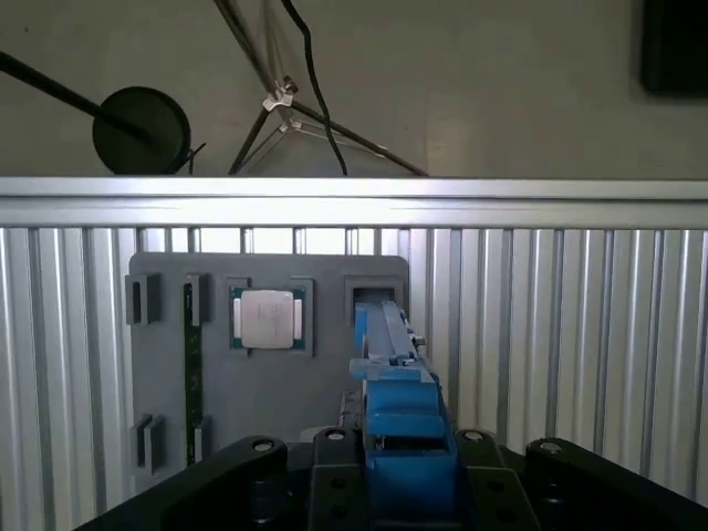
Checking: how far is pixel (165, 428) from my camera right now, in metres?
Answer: 0.318 m.
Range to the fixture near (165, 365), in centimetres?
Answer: Approximately 31.7 cm.
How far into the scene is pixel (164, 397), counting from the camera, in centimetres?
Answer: That's 31.8 cm.
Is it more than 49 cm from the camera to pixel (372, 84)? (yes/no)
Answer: Yes.
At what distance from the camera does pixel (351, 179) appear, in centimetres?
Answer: It's 32.9 cm away.
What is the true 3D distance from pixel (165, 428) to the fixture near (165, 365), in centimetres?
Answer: ~4.6 cm
